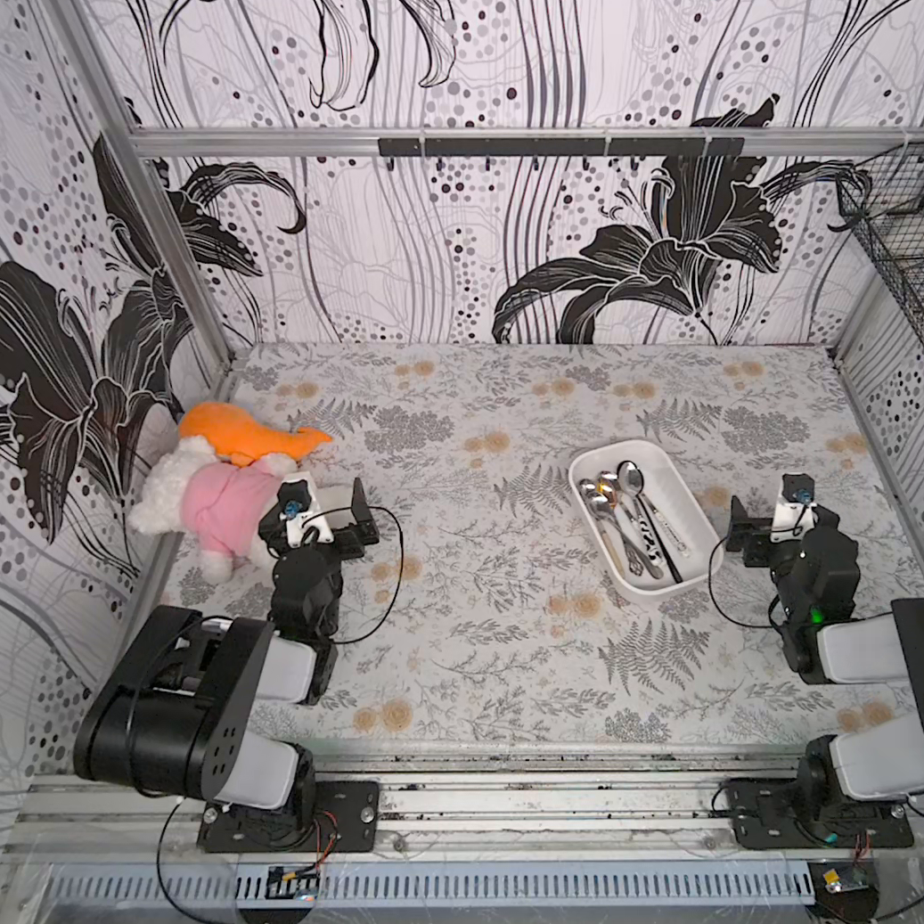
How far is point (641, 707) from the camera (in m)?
0.834
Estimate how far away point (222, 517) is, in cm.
91.6
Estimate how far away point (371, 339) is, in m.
1.257
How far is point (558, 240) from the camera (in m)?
1.099
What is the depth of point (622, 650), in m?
0.878
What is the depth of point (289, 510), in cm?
73.3
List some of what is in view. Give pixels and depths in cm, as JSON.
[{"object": "silver spoon white doraemon handle", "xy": [595, 500], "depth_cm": 99.9}, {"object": "silver spoon spotted handle", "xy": [647, 539], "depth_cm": 95.8}]
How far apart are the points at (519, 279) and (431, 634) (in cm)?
61.7
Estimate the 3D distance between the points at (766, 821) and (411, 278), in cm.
93.6
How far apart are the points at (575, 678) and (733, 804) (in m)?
0.225
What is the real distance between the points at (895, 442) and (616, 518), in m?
0.526
